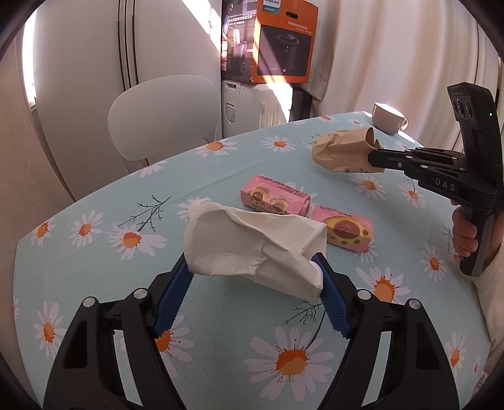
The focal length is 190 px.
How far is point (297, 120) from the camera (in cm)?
121.6
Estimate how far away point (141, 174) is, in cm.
23.4
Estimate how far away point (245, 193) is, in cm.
18.5
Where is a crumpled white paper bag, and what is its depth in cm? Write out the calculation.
Position in the image: (252, 246)
Edges: (248, 278), (264, 212)
Span in the image = sqrt((264 - 248)^2 + (278 - 212)^2) = 68 px
Actual span ≈ 4.1 cm
Distance = focal length * actual span / span in the image = 190 * 4.1 / 68 = 11.5 cm
